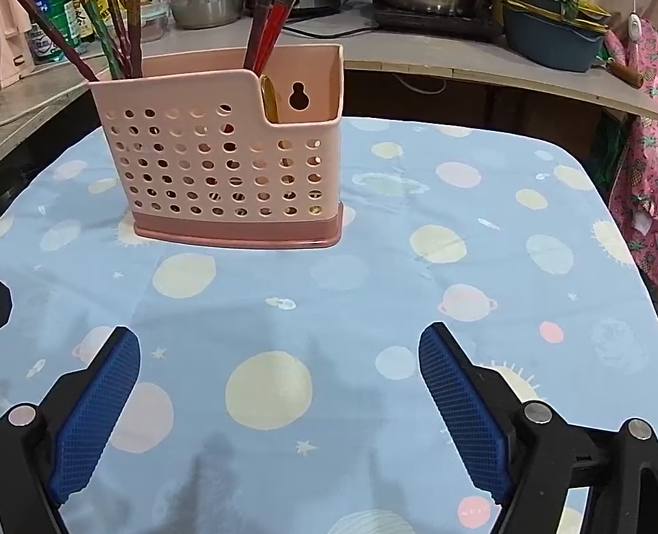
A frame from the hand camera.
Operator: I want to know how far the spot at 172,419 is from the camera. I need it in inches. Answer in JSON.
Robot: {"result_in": 8.5}
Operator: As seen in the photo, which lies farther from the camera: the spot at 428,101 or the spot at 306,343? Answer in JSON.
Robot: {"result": "spot at 428,101"}
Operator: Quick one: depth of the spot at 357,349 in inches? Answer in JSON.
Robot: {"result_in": 10.0}
